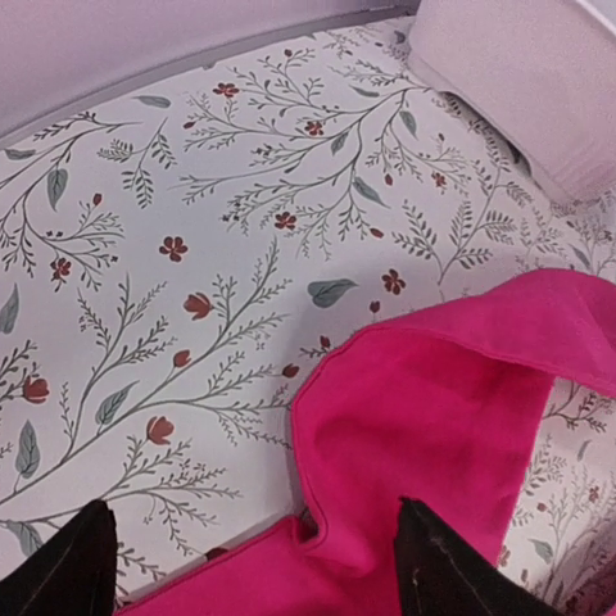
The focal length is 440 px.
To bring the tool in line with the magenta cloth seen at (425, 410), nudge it right.
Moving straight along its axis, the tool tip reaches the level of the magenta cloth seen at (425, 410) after 5.0 in.
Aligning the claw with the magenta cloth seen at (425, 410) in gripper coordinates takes 4.0 in right and 2.9 in down.
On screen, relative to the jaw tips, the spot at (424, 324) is higher.
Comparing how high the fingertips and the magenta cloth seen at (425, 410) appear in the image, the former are lower.
